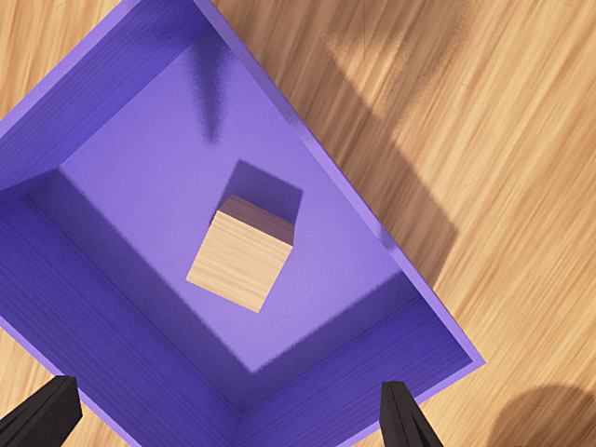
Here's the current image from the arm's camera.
Tell me how far into the scene the cube at (x=242, y=253) sits, measured from the camera.

Close to 188 millimeters.

Tell me how far into the scene the spot at pixel (x=453, y=399) sits, measured from the camera.

Close to 257 millimeters.

Tell me how far into the scene the bin at (x=140, y=221) sits, measured from the camera.

Close to 226 millimeters.

Tell me how far into the scene the spot at pixel (x=481, y=51) sits, measured from the camera.

Close to 201 millimeters.

Tell me how far into the scene the spot at pixel (x=330, y=381) sits, measured from the camera.

Close to 223 millimeters.

